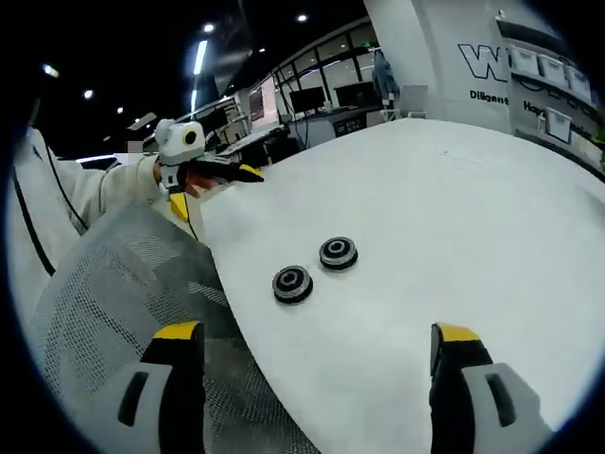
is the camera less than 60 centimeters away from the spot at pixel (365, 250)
Yes.

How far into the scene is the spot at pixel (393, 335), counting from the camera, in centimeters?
Depth: 15.6 centimeters.

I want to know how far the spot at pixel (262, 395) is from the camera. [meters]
It's about 0.134 meters away.

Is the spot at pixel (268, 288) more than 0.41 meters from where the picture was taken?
No.

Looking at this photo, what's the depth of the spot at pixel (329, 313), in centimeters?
19.4 centimeters from the camera.

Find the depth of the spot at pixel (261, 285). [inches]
Close to 9.8 inches.

